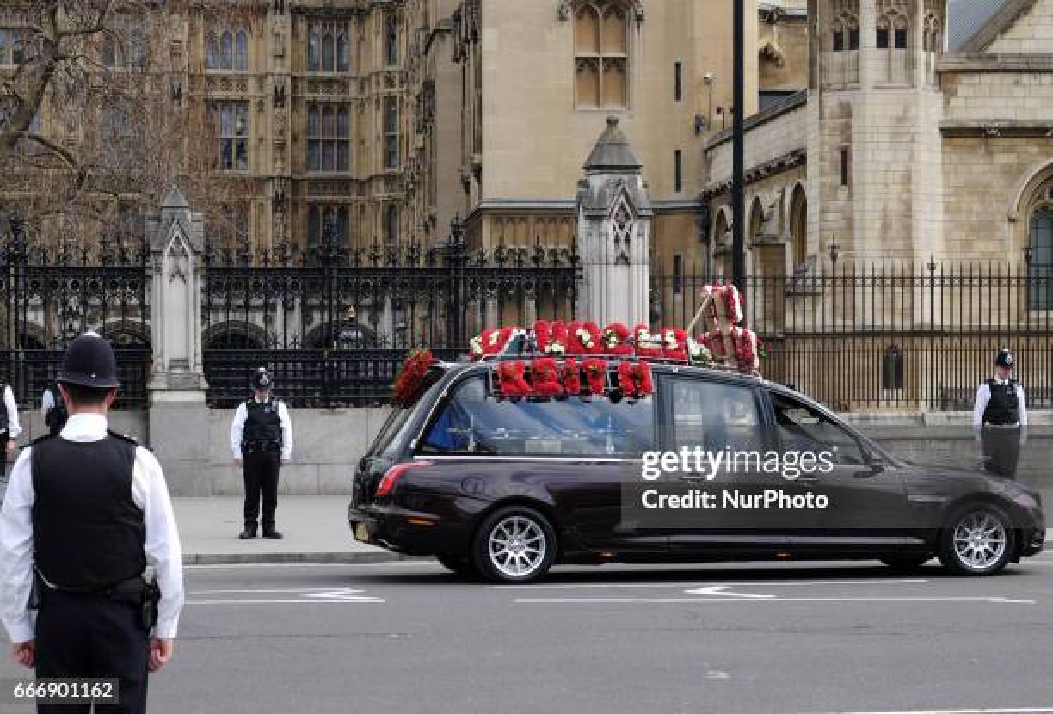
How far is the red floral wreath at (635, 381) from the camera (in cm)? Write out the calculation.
Endpoints: (638, 360), (638, 398)
Actual size ≈ 28.0 cm
Apparent size = 398 − 360 = 38 px
Focal length ≈ 2300 px
Depth = focal length × actual size ÷ apparent size = 2300 × 28.0 ÷ 38 = 1694.7 cm
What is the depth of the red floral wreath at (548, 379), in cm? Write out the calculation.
Endpoints: (546, 356), (546, 398)
Actual size ≈ 30.5 cm
Apparent size = 398 − 356 = 42 px
Depth = focal length × actual size ÷ apparent size = 2300 × 30.5 ÷ 42 = 1670.2 cm
